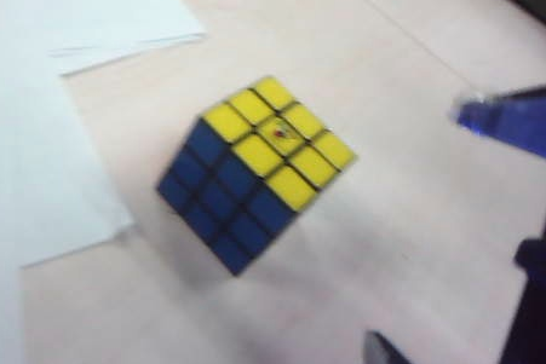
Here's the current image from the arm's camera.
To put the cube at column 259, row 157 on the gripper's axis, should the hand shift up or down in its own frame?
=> down
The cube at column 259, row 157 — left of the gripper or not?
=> no
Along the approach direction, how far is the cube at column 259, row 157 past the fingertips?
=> 125mm
